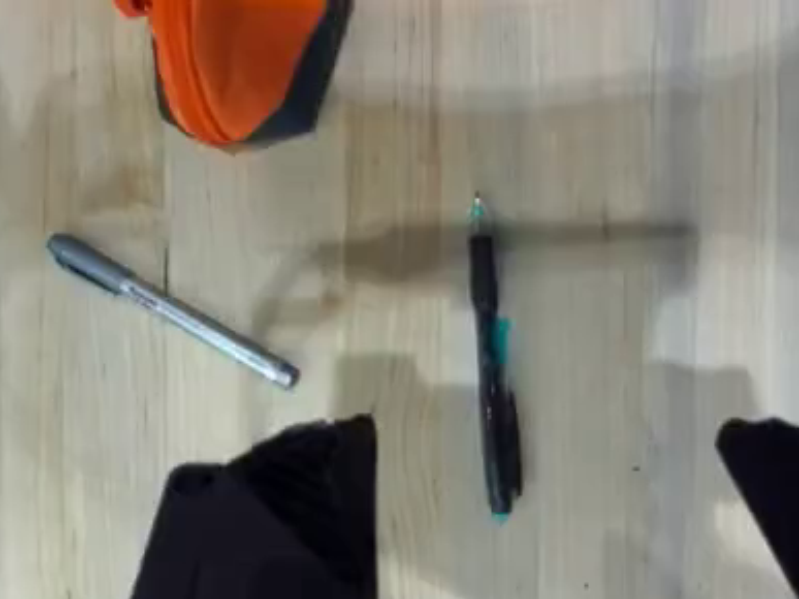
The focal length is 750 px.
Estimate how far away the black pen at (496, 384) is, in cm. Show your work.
Real size: about 14.5 cm
Endpoints: (484, 203), (506, 518)
Size in the image = sqrt((506 - 484)^2 + (518 - 203)^2) = 316 px
Depth = focal length * real size / size in the image = 750 * 14.5 / 316 = 34.4 cm
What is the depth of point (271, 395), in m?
0.368
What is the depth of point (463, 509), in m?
0.355
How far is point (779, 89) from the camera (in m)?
0.325
